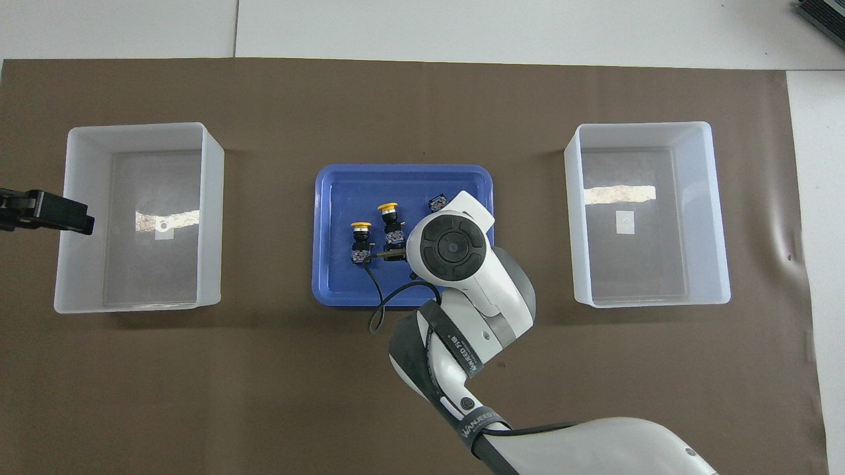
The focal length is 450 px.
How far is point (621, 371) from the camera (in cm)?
85.3
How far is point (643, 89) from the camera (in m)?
0.927
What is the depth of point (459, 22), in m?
0.950
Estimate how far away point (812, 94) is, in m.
0.928
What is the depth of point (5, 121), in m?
0.905
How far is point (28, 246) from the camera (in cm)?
86.7
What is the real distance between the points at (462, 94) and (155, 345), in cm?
76.6
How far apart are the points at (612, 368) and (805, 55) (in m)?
0.767
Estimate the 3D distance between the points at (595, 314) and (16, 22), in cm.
131.8
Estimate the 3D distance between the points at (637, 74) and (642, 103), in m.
0.064
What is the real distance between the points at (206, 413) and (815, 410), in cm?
112.8
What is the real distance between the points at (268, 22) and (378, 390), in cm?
77.8
